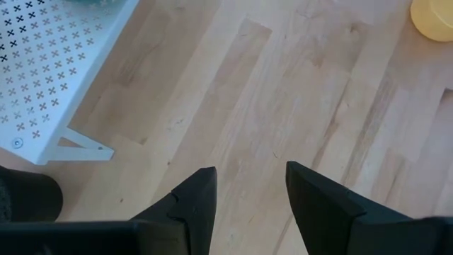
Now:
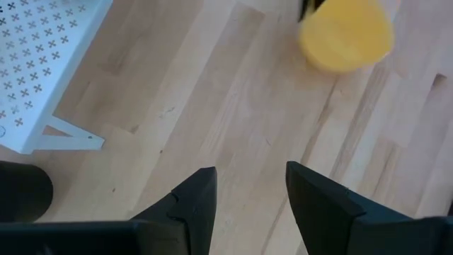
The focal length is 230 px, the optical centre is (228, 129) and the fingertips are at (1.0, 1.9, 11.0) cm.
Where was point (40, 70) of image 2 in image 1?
[58, 85]
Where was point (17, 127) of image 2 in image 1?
[34, 138]
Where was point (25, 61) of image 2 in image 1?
[44, 77]
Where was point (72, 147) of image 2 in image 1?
[83, 158]
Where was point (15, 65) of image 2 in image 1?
[35, 80]
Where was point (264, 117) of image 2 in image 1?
[271, 131]
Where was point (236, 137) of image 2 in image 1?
[242, 151]
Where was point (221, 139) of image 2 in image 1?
[227, 153]
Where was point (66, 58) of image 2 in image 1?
[82, 73]
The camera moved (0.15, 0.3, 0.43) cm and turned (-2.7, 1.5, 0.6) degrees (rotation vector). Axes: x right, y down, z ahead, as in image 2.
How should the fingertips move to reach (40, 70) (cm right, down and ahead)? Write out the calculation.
In image 1: (58, 85)
Lens distortion: small
Without the rotation = (58, 85) rotated by (2.7, -1.5, -0.6) degrees = (46, 75)
Disparity in x = 46 - 40 = 6 px, too small to triangulate
Estimated depth ~ 19.5 cm
Right of the camera ~ -16.1 cm
Down from the camera ~ -5.1 cm
Offset = (right, down, depth) - fingertips = (-16.1, -5.1, 19.5) - (1.0, 1.9, 11.0) = (-17.1, -7.0, 8.5) cm
Would closing now pinch that exact spot? no
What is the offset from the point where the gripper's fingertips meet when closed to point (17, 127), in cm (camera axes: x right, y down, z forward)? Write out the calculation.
In image 1: (34, 138)
Lens distortion: small
Without the rotation = (34, 138) rotated by (2.7, -1.5, -0.6) degrees = (24, 129)
Disparity in x = 24 - 17 = 7 px, too small to triangulate
Estimated depth ~ 19.0 cm
Right of the camera ~ -17.7 cm
Down from the camera ~ -0.2 cm
Offset = (right, down, depth) - fingertips = (-17.7, -0.2, 19.0) - (1.0, 1.9, 11.0) = (-18.7, -2.1, 8.0) cm
Would closing now pinch that exact spot? no
